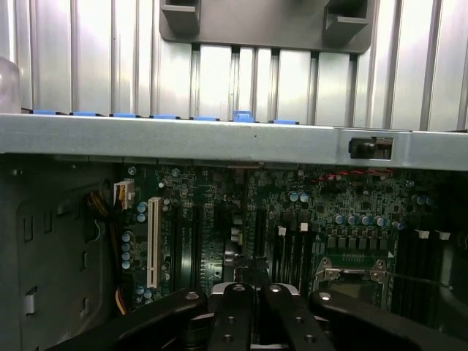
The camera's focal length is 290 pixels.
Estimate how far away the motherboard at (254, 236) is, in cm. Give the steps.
Actual size: about 27.2 cm
Endpoints: (121, 236), (397, 237)
Size in the image = sqrt((397 - 121)^2 + (237 - 236)^2) = 276 px
Depth = focal length * actual size / size in the image = 290 * 27.2 / 276 = 28.6 cm
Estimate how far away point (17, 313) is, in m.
0.15
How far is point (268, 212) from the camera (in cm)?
28.0
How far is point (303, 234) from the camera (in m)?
0.28
